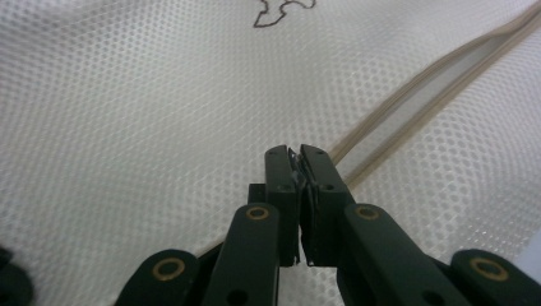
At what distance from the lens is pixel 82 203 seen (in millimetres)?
125

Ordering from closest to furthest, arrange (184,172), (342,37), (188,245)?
1. (188,245)
2. (184,172)
3. (342,37)

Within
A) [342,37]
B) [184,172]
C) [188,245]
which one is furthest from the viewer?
[342,37]

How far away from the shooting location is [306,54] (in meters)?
0.158

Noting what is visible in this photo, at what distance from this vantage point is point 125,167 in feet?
0.432

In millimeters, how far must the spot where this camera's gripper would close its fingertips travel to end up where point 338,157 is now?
25

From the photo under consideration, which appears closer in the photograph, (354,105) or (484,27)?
(354,105)

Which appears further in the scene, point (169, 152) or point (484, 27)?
point (484, 27)

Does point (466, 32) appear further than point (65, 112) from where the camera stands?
Yes

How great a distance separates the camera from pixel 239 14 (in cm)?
16.9

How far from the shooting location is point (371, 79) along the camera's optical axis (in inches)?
5.80

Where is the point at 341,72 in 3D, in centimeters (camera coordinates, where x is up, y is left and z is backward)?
(4.4, -3.9, -15.0)

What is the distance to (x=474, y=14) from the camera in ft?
0.600

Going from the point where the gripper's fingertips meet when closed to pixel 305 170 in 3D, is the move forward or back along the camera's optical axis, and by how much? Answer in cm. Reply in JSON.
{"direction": "back", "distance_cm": 2.7}

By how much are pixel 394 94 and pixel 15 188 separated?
0.620ft

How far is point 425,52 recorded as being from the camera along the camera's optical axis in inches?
6.25

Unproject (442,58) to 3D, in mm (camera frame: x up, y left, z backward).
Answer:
(54, -99, -158)

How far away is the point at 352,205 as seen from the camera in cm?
7.0

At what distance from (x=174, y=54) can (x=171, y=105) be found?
3.4cm

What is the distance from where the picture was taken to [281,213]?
2.92 inches

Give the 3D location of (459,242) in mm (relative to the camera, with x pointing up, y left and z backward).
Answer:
(-31, -66, -95)

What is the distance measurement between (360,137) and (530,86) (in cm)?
11.2

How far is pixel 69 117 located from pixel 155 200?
6.3 cm

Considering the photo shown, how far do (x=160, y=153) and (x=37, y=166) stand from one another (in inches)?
2.21

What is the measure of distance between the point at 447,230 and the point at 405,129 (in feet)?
0.193

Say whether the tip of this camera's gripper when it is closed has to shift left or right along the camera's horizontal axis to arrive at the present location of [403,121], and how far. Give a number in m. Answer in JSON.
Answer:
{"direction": "right", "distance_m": 0.060}

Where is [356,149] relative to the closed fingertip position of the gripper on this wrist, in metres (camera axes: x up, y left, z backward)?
(0.008, -0.031, -0.016)
